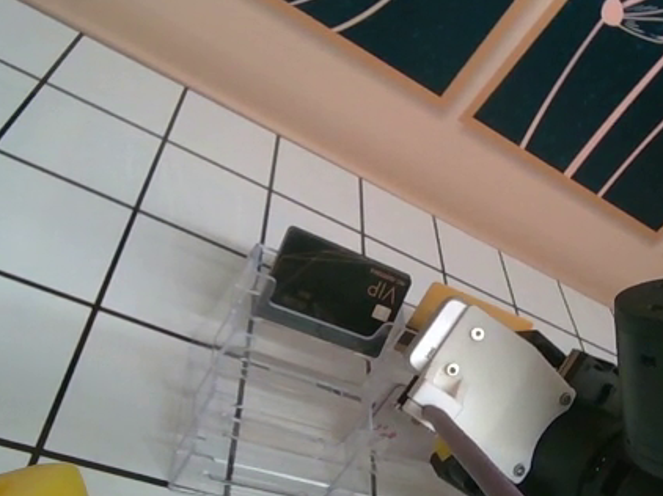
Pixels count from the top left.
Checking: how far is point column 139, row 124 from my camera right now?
0.538m.
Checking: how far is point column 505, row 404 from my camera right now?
0.275m.
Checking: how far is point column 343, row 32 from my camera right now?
0.614m.
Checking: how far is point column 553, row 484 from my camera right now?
0.264m.
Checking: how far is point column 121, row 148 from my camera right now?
0.505m.
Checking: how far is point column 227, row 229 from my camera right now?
0.504m.
